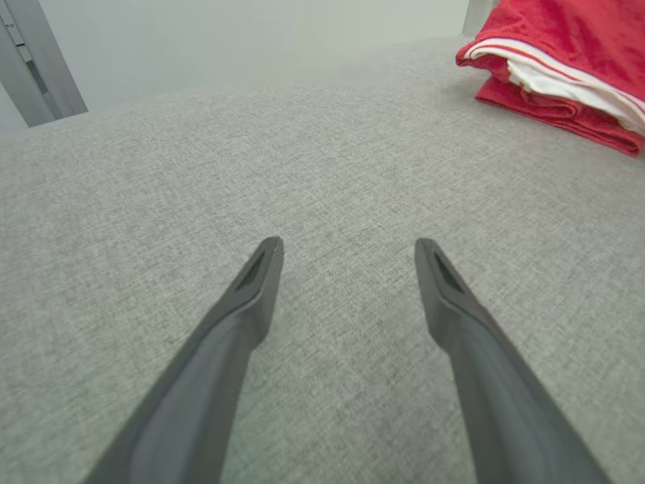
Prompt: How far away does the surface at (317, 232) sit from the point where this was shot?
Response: The distance from the camera to the surface at (317, 232) is 0.135 m.

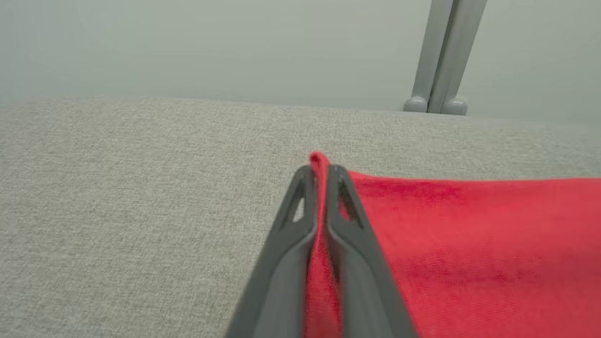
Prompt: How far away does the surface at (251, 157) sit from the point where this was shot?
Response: The distance from the camera to the surface at (251, 157) is 0.244 m.

